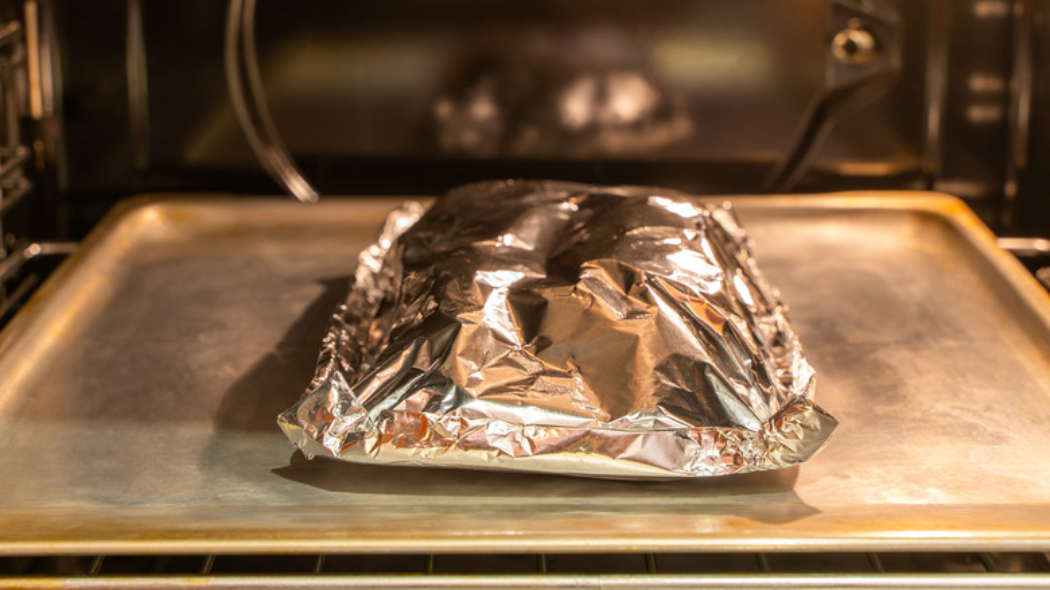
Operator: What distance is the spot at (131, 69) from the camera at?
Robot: Roughly 93.0 cm.
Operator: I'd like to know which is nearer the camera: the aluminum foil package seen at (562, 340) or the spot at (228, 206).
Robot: It looks like the aluminum foil package seen at (562, 340) is nearer.
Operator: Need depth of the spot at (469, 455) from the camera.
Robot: About 67.4 cm from the camera.
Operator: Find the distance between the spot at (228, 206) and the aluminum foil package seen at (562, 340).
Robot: About 31.7 cm apart.
